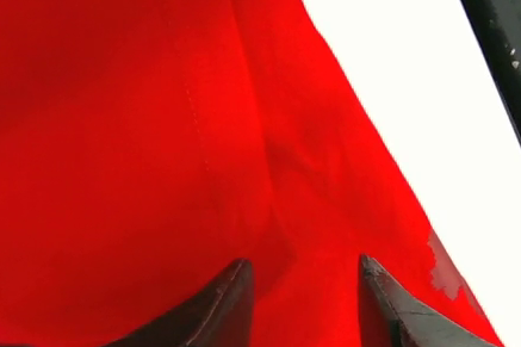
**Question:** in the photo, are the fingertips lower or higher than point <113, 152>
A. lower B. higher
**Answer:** A

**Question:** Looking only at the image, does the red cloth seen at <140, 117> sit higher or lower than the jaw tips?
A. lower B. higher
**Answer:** B

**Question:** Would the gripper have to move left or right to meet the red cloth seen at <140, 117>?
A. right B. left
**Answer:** B

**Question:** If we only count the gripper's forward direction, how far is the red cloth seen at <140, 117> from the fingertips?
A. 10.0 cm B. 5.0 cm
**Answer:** B

